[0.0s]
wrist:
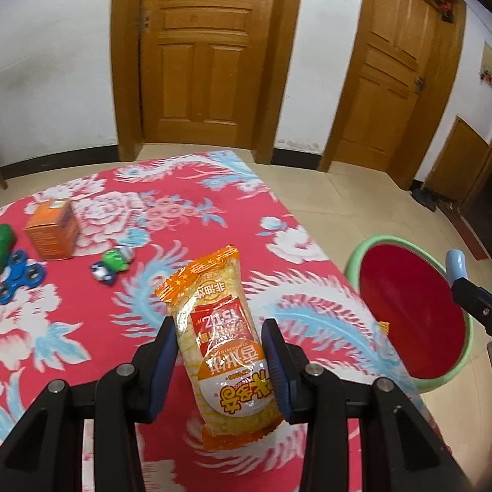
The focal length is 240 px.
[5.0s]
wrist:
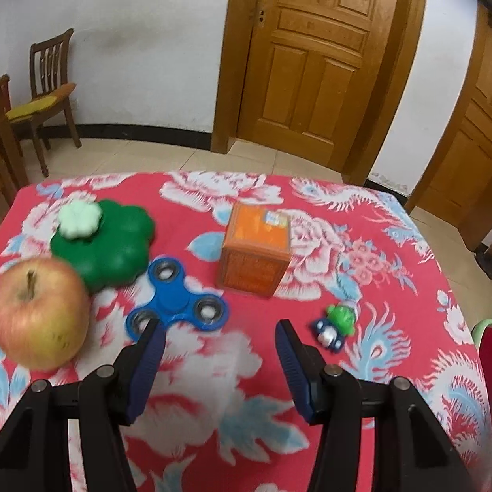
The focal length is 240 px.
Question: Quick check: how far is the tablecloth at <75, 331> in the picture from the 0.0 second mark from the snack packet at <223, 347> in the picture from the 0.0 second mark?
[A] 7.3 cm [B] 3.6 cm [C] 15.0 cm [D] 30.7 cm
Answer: C

